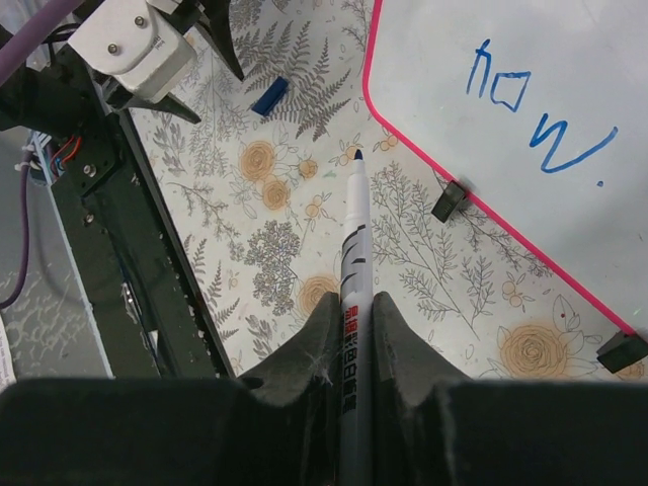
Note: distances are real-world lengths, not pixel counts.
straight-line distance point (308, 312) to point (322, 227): 0.074 m
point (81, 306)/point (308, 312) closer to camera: point (308, 312)
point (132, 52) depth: 0.235 m
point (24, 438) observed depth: 0.032 m
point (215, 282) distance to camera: 0.426 m
